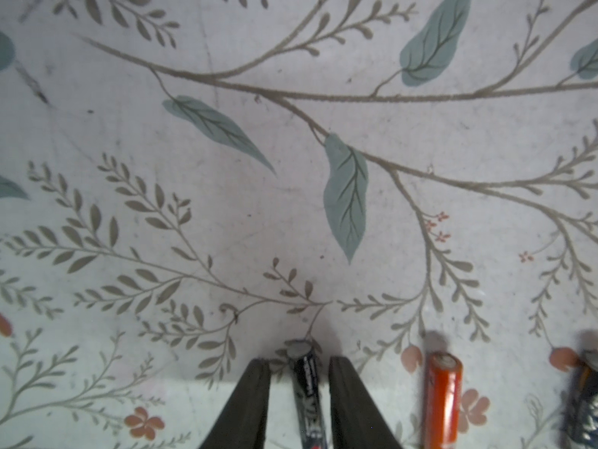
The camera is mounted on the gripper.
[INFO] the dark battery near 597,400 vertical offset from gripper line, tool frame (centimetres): down by 0.6
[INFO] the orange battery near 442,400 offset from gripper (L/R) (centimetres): right by 4.8
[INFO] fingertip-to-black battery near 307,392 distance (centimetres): 0.7
